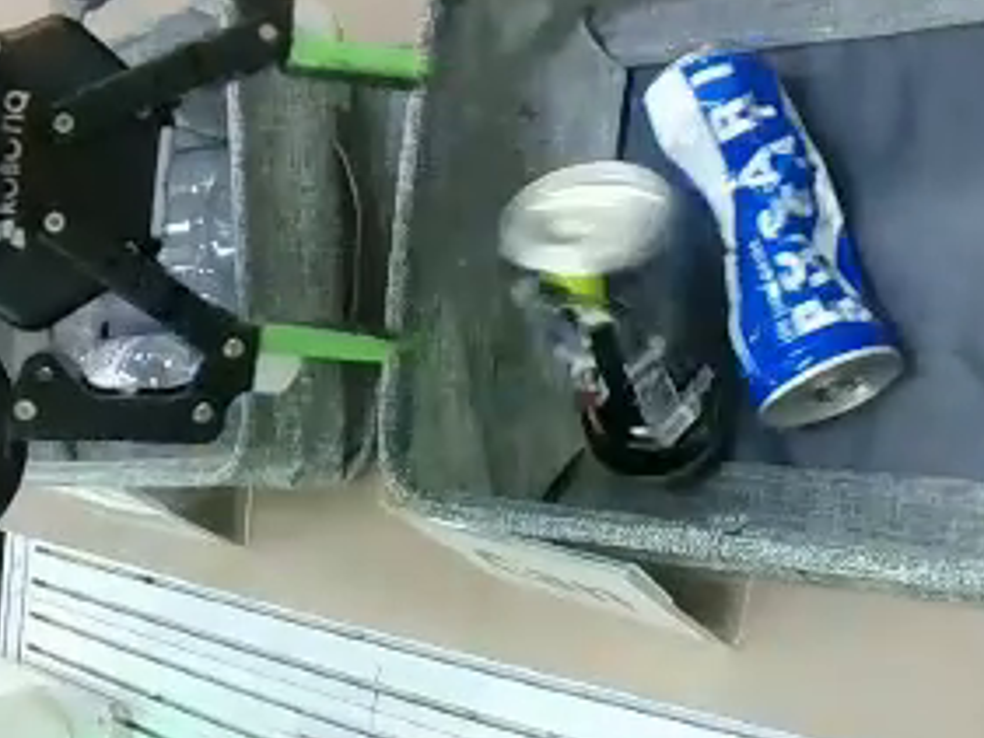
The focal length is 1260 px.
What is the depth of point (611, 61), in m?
0.50
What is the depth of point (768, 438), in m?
0.45
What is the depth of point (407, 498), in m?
0.46
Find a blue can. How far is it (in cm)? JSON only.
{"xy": [814, 351], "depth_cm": 39.4}
